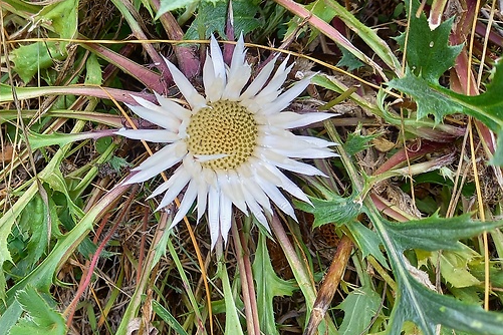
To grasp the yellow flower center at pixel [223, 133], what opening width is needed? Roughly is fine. Close to 3 cm.
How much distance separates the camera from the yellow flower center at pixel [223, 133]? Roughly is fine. It's roughly 35 cm from the lens.
